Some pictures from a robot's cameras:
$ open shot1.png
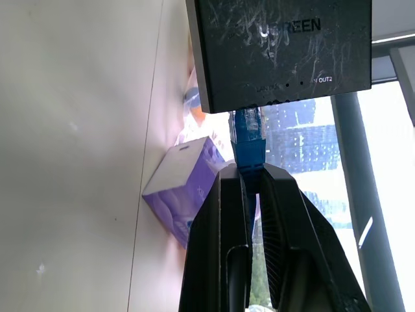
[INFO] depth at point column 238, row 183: 8 centimetres
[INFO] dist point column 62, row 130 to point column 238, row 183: 15 centimetres
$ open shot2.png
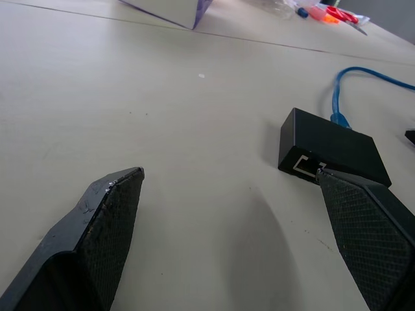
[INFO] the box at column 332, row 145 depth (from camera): 15 centimetres
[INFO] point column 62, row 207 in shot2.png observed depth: 10 centimetres
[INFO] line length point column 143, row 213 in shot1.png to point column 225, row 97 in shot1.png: 21 centimetres
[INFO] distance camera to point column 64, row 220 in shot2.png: 6 centimetres
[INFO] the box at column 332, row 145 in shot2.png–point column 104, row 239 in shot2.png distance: 13 centimetres
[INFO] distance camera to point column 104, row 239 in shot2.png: 7 centimetres
